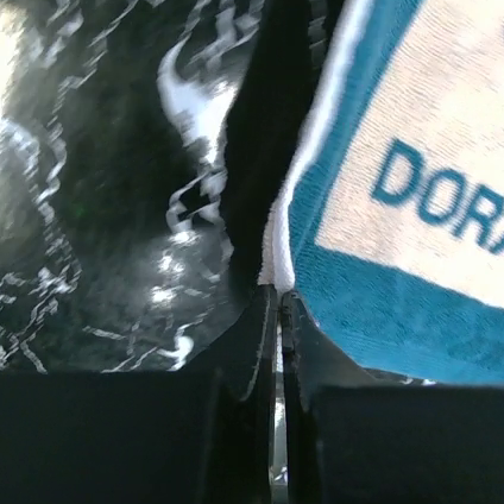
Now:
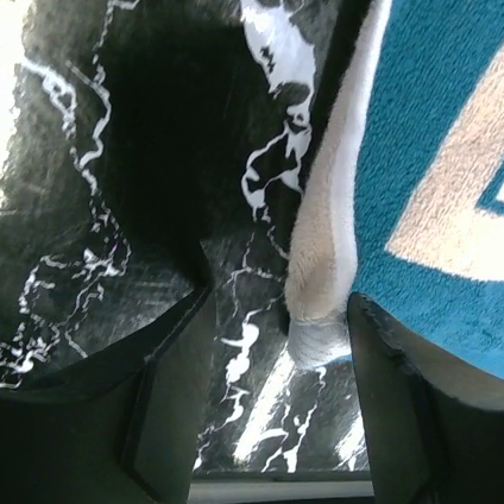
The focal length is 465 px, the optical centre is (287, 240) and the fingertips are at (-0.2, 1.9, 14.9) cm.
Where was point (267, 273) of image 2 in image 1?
[196, 290]
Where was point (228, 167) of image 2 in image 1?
[158, 202]
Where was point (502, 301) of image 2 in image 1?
[411, 292]
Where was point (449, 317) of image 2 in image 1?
[368, 305]
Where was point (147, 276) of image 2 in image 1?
[94, 292]
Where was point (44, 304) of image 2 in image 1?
[6, 316]
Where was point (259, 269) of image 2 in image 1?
[188, 287]
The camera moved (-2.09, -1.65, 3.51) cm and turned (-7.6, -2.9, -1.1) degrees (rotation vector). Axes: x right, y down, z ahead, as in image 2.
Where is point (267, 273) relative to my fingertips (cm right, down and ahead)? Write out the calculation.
Match in image 1: (196, 290)
Lens distortion: small
Without the rotation = (196, 290) rotated by (7.6, 2.9, 1.1) degrees = (220, 226)
Parallax in x = 220 - 267 = -47 px
Pixels from centre = 220 - 287 = -67 px
Depth = (focal length × move right - pixels from centre × move ahead) / parallax = (465 × (-2.09) - (-67) × 3.51) / (-47) = (-971.85 - (-235.17)) / (-47) = -736.68 / (-47) = 15.7 cm
Right of the camera = (x - centre x) × depth / focal length = (267 - 287) × 15.7 / 465 = -0.7 cm
Down from the camera = (y - centre y) × depth / focal length = (273 - 240) × 15.7 / 465 = 1.1 cm
Offset = (right, down, depth) - fingertips = (-0.7, 1.1, 15.7) - (-0.2, 1.9, 14.9) = (-0.5, -0.8, 0.8) cm
If I closed now, would that point be between the fingertips? maybe
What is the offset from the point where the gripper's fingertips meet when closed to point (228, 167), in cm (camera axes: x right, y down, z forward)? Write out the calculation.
Match in image 1: (158, 202)
Lens distortion: small
Without the rotation = (158, 202) rotated by (7.6, 2.9, 1.1) degrees = (182, 137)
Parallax in x = 182 - 228 = -46 px
Pixels from centre = 182 - 287 = -105 px
Depth = (focal length × move right - pixels from centre × move ahead) / parallax = (465 × (-2.09) - (-105) × 3.51) / (-46) = (-971.85 - (-368.55)) / (-46) = -603.3 / (-46) = 13.1 cm
Right of the camera = (x - centre x) × depth / focal length = (228 - 287) × 13.1 / 465 = -1.7 cm
Down from the camera = (y - centre y) × depth / focal length = (167 - 240) × 13.1 / 465 = -2.1 cm
Offset = (right, down, depth) - fingertips = (-1.7, -2.1, 13.1) - (-0.2, 1.9, 14.9) = (-1.5, -4.0, -1.8) cm
If I closed now, would that point be between the fingertips? no
